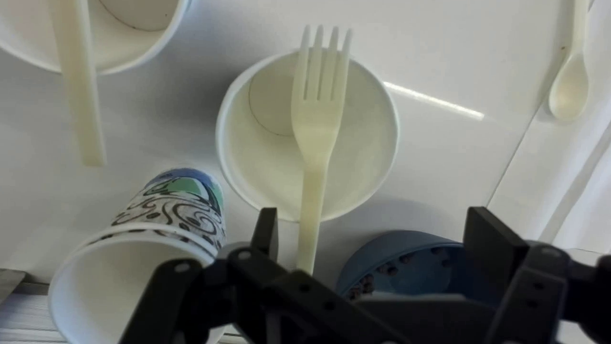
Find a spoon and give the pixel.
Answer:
[570, 91]

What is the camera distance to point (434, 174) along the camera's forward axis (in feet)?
1.04

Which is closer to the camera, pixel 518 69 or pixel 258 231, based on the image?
pixel 258 231

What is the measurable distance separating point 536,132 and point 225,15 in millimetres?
281

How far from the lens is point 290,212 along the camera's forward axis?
18.5 cm

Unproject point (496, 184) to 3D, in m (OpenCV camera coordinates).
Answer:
(0.178, 0.010, 0.331)

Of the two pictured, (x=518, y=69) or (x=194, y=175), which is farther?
(x=518, y=69)

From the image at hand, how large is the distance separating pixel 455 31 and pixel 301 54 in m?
0.17

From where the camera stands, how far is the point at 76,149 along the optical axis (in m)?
0.26

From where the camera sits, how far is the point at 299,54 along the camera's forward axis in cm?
15.0

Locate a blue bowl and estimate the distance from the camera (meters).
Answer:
(405, 241), 0.291 meters

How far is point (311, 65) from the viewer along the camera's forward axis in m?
0.15

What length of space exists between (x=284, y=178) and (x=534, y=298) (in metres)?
0.13

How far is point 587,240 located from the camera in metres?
0.38

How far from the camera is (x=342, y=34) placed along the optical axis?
256mm

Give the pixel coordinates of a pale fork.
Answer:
(317, 128)

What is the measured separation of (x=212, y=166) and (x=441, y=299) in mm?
221

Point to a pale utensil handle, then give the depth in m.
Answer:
(78, 91), 0.137 m

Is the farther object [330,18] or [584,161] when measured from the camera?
[584,161]

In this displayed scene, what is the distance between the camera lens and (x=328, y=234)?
0.33m

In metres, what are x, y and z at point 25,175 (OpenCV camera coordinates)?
(-0.212, 0.001, 0.263)
